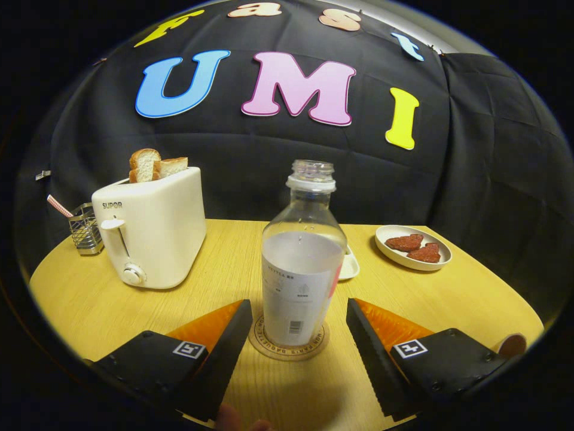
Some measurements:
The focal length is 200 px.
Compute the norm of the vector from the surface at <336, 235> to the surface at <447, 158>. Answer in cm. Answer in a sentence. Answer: The actual distance between the surface at <336, 235> and the surface at <447, 158> is close to 102.9 centimeters.
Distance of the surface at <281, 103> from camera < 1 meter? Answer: Yes.
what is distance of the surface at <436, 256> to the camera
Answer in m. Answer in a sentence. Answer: The camera sees the surface at <436, 256> at a depth of 0.329 meters.
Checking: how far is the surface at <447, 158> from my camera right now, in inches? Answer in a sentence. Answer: Looking through the camera, the surface at <447, 158> is about 27.5 inches away.
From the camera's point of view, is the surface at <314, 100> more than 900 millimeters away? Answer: No.
